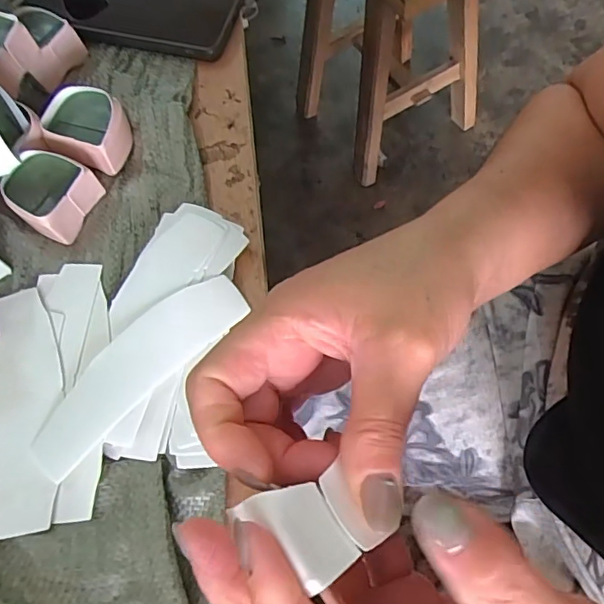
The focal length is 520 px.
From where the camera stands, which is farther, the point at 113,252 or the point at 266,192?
the point at 266,192

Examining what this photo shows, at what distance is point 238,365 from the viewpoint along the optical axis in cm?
18.1

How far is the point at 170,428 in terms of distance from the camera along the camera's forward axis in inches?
10.92

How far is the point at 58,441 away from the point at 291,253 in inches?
33.92

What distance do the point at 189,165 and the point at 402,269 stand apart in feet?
0.65

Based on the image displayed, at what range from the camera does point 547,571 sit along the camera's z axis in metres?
0.37

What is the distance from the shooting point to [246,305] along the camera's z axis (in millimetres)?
302

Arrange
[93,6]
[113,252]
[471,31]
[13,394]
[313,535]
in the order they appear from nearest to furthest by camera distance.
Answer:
[313,535] → [13,394] → [113,252] → [93,6] → [471,31]

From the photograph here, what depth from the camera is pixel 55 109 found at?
13.11 inches

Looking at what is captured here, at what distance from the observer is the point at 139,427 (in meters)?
0.27

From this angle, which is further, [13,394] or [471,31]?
[471,31]

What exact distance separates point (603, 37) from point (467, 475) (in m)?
1.27

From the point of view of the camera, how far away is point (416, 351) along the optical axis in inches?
6.89

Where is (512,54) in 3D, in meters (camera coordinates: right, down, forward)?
(0.497, -0.585, 1.235)

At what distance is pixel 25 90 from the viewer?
39.4 centimetres

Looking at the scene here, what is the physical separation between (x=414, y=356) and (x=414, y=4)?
741 mm

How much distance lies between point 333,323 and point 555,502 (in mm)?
239

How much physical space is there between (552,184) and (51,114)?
302 mm

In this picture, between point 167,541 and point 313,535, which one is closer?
point 313,535

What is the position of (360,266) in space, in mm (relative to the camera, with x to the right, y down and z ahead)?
(21, -13, 190)

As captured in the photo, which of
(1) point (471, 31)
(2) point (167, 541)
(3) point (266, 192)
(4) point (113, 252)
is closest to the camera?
(2) point (167, 541)

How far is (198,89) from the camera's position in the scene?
37.2 centimetres

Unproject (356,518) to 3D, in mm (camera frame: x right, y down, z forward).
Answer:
(18, 71, 171)
